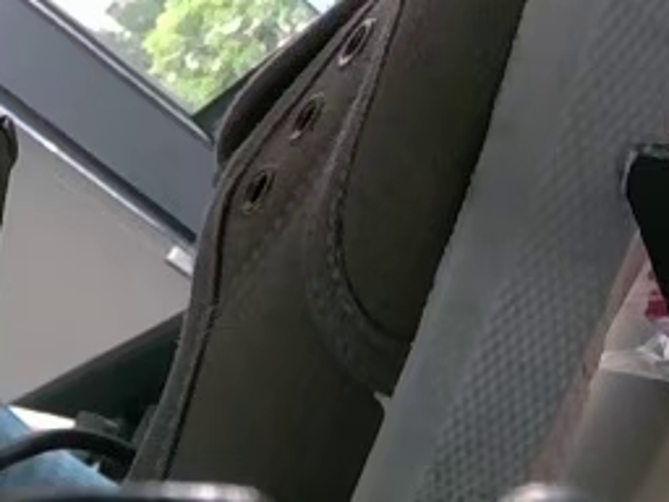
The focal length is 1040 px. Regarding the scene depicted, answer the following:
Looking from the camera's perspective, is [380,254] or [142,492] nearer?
[142,492]

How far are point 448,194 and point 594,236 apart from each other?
0.020 m

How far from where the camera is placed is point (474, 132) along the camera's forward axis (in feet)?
0.404

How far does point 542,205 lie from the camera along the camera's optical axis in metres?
0.108

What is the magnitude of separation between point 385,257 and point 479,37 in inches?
1.13

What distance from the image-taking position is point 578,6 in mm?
111

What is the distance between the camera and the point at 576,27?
11.0 cm

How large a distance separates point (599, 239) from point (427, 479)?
0.104 feet

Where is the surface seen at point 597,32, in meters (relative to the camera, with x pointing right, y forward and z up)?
(0.028, 0.109, 0.023)

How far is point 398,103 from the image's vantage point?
12.8 cm

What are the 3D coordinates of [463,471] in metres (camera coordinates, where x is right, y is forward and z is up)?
(0.014, 0.117, -0.023)

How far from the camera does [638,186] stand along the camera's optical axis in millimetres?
104

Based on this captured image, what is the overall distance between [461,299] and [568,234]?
0.047ft

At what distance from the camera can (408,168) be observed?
4.98 inches

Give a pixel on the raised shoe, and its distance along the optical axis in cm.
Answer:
(474,82), 12.3 cm

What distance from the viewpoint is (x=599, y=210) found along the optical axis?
0.356 feet
